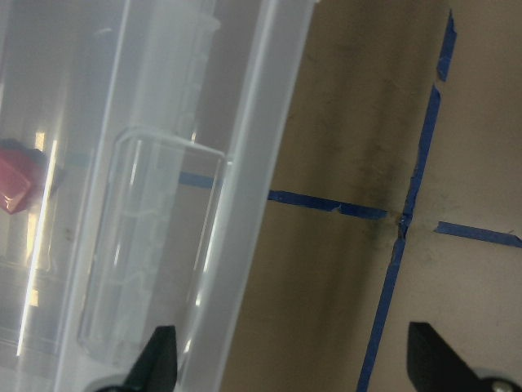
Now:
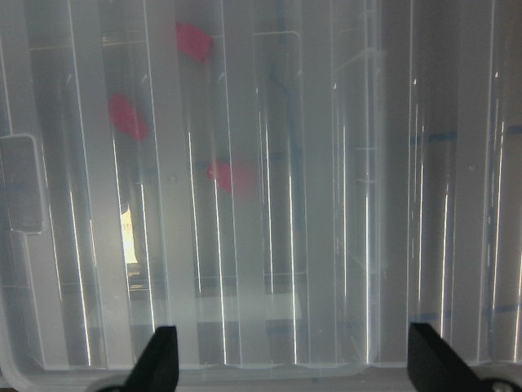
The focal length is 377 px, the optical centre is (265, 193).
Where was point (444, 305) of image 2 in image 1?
out of view
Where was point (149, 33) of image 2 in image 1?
out of view
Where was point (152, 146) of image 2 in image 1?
out of view
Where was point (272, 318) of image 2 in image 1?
out of view
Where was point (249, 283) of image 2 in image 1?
out of view
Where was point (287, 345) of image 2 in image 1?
out of view
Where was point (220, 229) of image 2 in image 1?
out of view
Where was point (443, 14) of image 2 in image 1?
out of view
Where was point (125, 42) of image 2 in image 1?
out of view
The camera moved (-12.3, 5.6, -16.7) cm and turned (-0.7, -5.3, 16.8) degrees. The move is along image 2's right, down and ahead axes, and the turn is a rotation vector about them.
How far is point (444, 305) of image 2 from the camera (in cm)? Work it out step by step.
Same point in image 1: out of view, so can't triangulate
Estimated depth: about 33.0 cm
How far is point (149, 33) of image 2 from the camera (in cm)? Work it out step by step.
Same point in image 1: out of view, so can't triangulate
Estimated depth: about 30.6 cm
